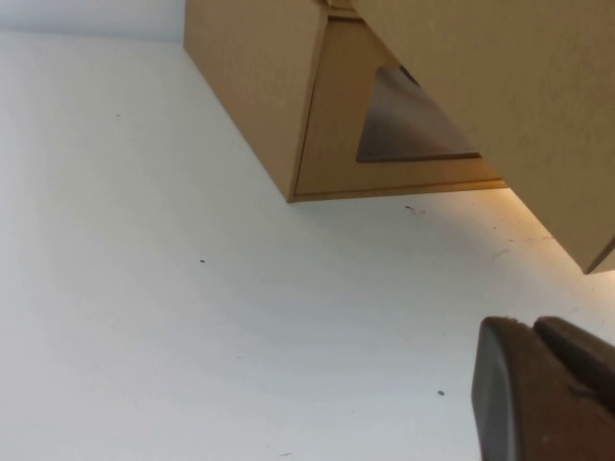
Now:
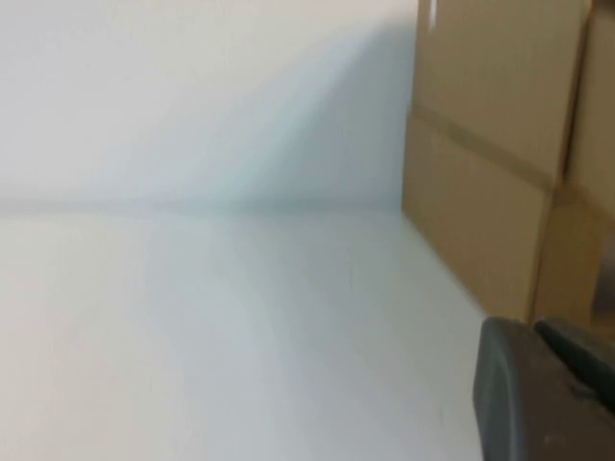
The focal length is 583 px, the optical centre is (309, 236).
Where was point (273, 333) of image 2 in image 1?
[17, 167]
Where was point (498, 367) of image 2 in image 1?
on the gripper
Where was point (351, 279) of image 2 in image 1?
[121, 112]
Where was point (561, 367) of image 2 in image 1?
on the gripper
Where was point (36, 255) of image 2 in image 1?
out of view
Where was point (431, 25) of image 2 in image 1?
out of view
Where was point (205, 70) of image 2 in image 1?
out of view
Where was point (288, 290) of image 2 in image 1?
[41, 121]
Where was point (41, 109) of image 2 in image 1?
out of view
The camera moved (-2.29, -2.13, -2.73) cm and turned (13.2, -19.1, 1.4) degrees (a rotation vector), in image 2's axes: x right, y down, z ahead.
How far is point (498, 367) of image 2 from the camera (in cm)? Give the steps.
Match in image 1: it moves with the camera, so can't triangulate
Depth by eye ≈ 10.3 cm
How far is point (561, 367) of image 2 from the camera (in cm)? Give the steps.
Match in image 1: it moves with the camera, so can't triangulate
Depth by eye ≈ 9.4 cm
